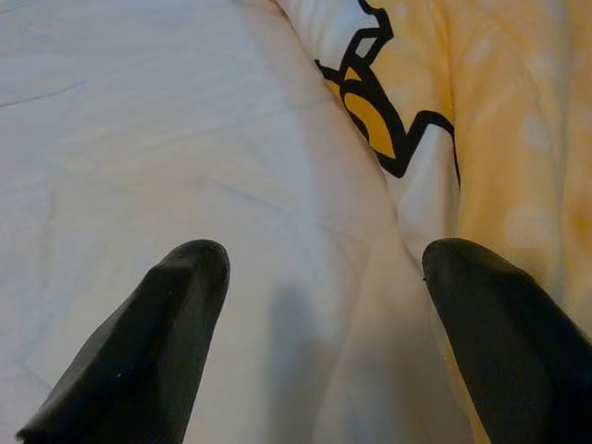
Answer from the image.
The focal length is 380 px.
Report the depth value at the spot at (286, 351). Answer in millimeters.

178 millimeters

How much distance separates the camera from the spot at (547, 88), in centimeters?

13.6 centimeters

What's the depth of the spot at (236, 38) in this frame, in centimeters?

28.7 centimeters

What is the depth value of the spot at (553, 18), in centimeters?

15.7 centimeters

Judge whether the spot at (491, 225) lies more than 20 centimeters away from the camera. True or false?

False

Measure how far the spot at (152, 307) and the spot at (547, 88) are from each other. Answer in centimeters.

15.0 centimeters

